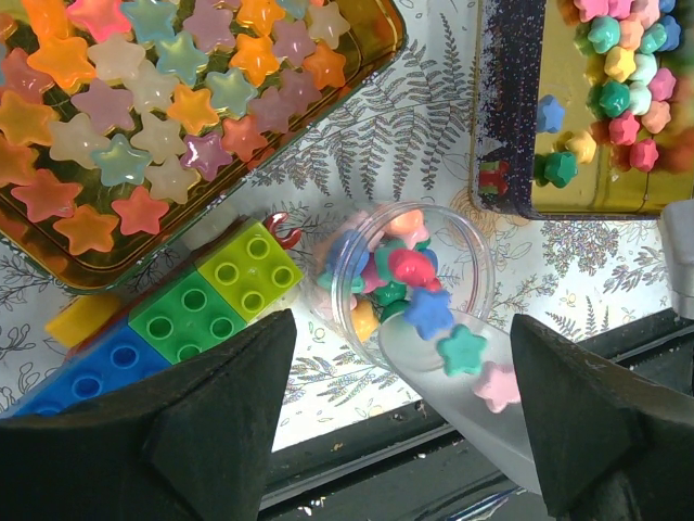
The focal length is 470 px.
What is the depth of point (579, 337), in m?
0.370
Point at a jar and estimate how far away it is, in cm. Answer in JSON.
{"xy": [374, 225], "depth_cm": 20.4}
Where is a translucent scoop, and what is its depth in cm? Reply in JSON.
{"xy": [447, 388], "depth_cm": 19.5}
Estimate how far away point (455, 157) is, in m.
0.286
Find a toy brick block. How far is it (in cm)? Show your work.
Location: (246, 268)
Edge pixels: (224, 240), (273, 301)
Size in pixels = √((273 − 224)² + (301 − 240)²) = 78 px
Real size ≈ 3.2 cm
Distance = focal length × real size ÷ size in pixels = 470 × 3.2 ÷ 78 = 19.3 cm
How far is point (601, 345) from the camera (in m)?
0.401
